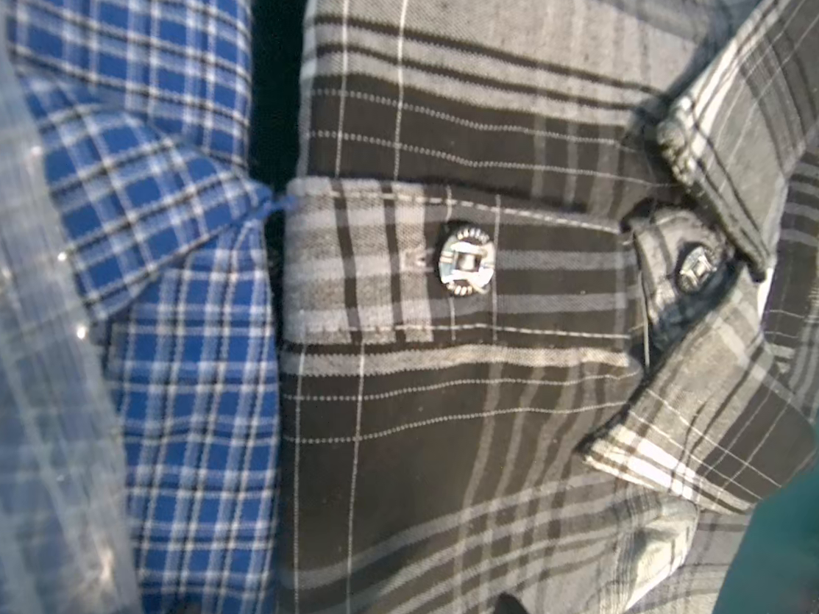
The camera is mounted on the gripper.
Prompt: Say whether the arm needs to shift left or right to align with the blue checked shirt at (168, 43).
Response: Left

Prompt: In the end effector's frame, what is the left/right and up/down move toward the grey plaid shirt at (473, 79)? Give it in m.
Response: 0.024 metres to the right, then 0.080 metres up

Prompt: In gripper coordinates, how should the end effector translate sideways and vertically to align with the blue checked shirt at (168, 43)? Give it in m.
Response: 0.029 metres to the left, then 0.086 metres up

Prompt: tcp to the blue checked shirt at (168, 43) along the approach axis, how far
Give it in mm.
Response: 26 millimetres

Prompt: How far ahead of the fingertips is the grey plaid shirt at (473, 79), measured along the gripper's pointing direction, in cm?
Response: 4.2 centimetres

